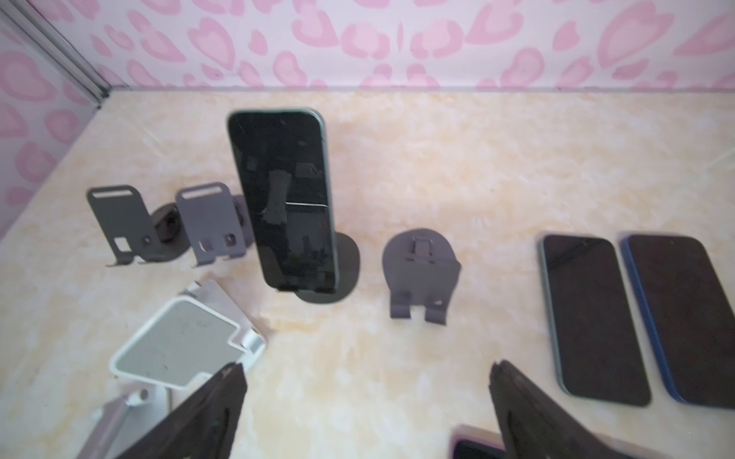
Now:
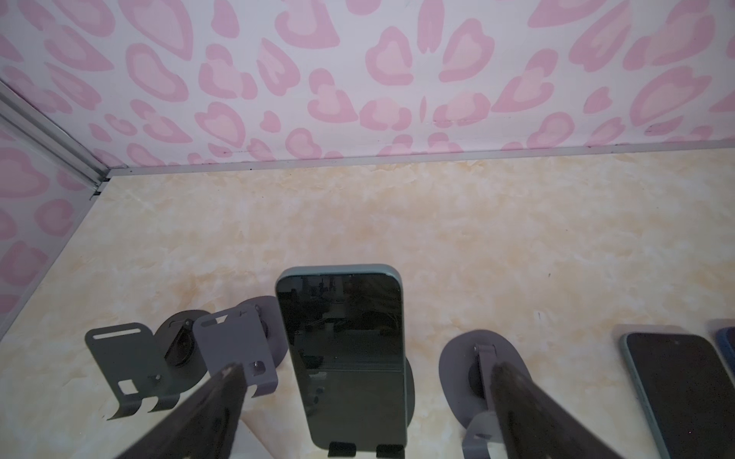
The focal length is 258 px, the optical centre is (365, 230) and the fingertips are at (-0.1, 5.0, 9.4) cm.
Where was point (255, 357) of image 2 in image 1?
[229, 231]
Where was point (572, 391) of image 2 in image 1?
[490, 276]
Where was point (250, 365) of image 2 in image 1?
[224, 237]
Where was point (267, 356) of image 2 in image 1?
[239, 234]
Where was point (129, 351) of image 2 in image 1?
[124, 212]
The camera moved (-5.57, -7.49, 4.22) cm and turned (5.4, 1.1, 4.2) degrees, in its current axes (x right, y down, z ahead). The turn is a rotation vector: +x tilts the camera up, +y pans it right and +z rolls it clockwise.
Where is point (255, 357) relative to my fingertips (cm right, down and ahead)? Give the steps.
Match in image 1: (229, 231)
Lens distortion: small, but non-square pixels can throw off triangulation
Depth ≈ 24.5 cm
Right of the camera ≈ -10.5 cm
Down from the camera ≈ 11.3 cm
Offset = (right, down, depth) - fingertips = (-10.5, 11.3, 24.5) - (-0.1, 5.0, 9.4) = (-10.4, 6.3, 15.1) cm
Is that point where the fingertips would close? no
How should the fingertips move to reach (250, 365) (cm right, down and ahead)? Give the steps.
Match in image 1: (224, 237)
Lens distortion: small, but non-square pixels can throw off triangulation
Depth ≈ 24.7 cm
Right of the camera ≈ -11.1 cm
Down from the camera ≈ 12.1 cm
Offset = (right, down, depth) - fingertips = (-11.1, 12.1, 24.7) - (-0.1, 5.0, 9.4) = (-11.0, 7.1, 15.3) cm
Is that point where the fingertips would close? no
